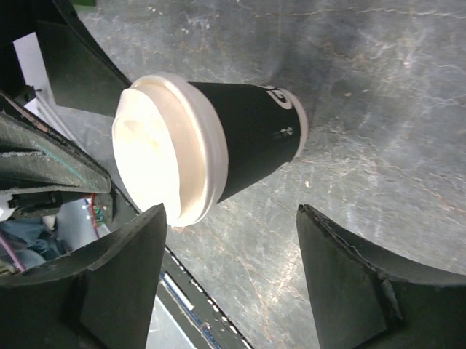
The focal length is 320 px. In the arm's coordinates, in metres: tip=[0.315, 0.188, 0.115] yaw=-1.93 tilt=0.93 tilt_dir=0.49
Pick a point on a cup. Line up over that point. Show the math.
Cup: at (207, 136)
Where the gripper would land: (341, 164)
Offset right in the image ≈ -0.017 m
Offset up in the image ≈ 0.033 m
Image right, in the arm's axes = (cos(yaw), sin(yaw)) = (cos(-1.93), sin(-1.93)) = (-0.352, -0.936)
Image up, in the arm's axes = (-sin(yaw), cos(yaw)) = (0.936, -0.352)
Move = offset right × image right + offset up × image up = -0.017 × (-0.352, -0.936) + 0.033 × (0.936, -0.352) = (0.037, 0.004) m
Goal = tip + move = (0.315, 0.188) + (0.037, 0.004) = (0.352, 0.192) m
Distance to move = √(0.037² + 0.004²) = 0.037 m
Already lined up (within 0.02 m)? 0.037 ≥ 0.02, so no
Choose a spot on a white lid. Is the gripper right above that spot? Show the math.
White lid: at (170, 145)
Where the gripper would land: (341, 164)
Offset right in the image ≈ -0.024 m
Offset up in the image ≈ 0.030 m
Image right, in the arm's axes = (cos(yaw), sin(yaw)) = (cos(-1.93), sin(-1.93)) = (-0.352, -0.936)
Image up, in the arm's axes = (-sin(yaw), cos(yaw)) = (0.936, -0.352)
Move = offset right × image right + offset up × image up = -0.024 × (-0.352, -0.936) + 0.030 × (0.936, -0.352) = (0.037, 0.012) m
Goal = tip + move = (0.315, 0.188) + (0.037, 0.012) = (0.352, 0.200) m
Distance to move = √(0.037² + 0.012²) = 0.039 m
Lined up (within 0.02 m)? 0.039 ≥ 0.02, so no
